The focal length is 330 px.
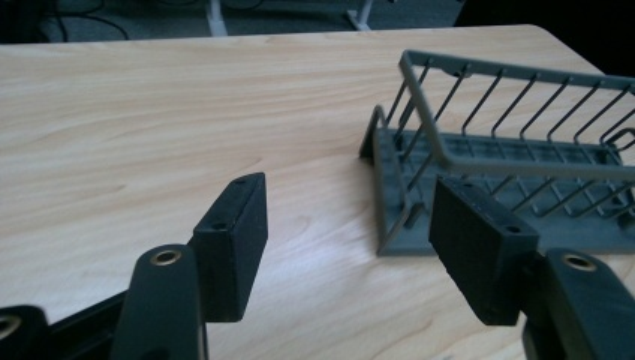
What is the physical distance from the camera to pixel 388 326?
7.92 inches

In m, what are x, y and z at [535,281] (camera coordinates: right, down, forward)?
(0.044, 0.021, 0.066)

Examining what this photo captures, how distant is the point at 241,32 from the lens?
4.977 ft

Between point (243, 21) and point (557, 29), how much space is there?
1.282 m

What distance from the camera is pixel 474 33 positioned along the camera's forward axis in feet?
1.549

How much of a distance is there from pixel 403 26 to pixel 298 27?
26.23 inches

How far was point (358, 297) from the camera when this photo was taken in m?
0.208

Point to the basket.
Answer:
[508,150]

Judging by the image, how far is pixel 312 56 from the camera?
360 millimetres

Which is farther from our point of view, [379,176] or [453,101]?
[453,101]

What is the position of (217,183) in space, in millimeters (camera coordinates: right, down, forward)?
(-74, 3, 240)

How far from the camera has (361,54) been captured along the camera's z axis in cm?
38.1

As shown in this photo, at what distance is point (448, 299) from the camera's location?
0.219 m

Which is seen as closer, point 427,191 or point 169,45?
point 427,191

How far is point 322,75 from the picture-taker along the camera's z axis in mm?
342

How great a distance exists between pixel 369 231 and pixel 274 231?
6.9 centimetres

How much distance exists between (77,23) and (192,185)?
153.9 centimetres

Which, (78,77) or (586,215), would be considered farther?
(78,77)
